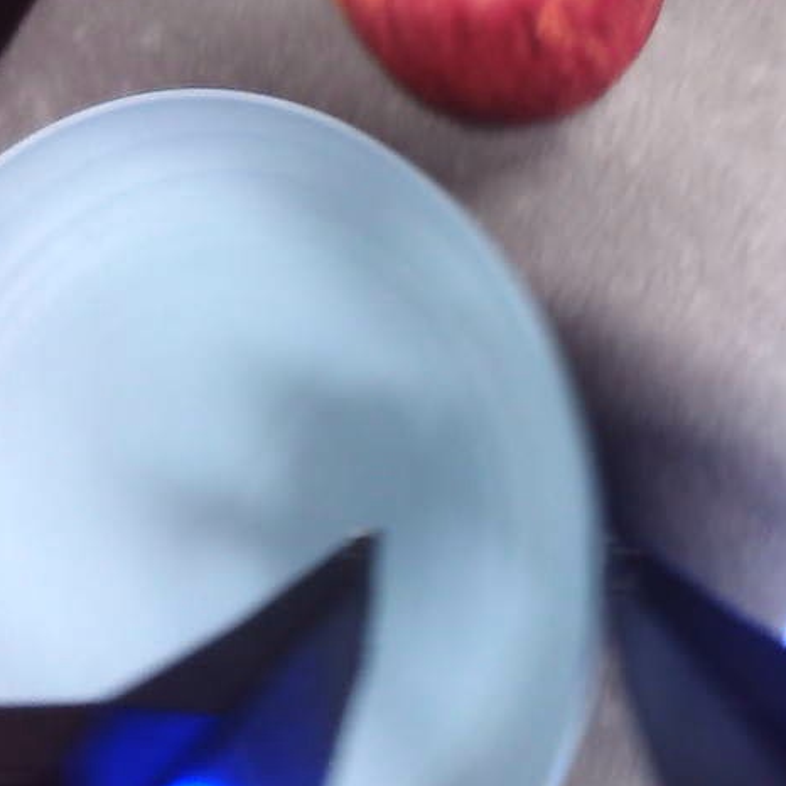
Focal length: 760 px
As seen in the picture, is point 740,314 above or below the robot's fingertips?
above

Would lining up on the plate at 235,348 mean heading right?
no

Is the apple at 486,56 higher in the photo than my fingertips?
yes

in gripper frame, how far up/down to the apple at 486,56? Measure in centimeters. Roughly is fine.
up: 8 centimeters

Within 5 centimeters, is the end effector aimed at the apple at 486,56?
no

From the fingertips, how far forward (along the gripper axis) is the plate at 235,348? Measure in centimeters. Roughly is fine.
about 7 centimeters

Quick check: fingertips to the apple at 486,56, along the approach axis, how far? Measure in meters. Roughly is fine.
about 0.06 meters

